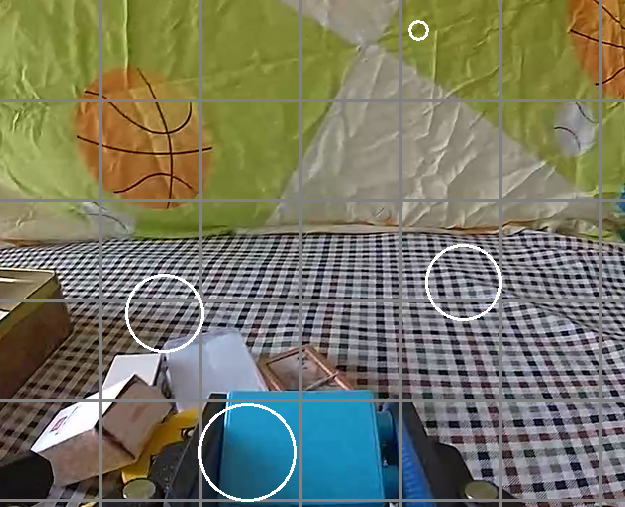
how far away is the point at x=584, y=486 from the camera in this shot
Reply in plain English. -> It's about 17.5 cm away.
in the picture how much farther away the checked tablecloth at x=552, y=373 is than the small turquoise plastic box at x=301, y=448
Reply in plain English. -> Around 16.9 cm deeper.
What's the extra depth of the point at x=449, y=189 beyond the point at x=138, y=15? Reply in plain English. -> My estimate is 8.3 cm.
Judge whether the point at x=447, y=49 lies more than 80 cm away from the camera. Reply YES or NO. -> NO
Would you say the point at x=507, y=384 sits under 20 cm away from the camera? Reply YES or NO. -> NO
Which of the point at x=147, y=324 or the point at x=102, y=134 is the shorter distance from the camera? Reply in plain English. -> That's the point at x=147, y=324.
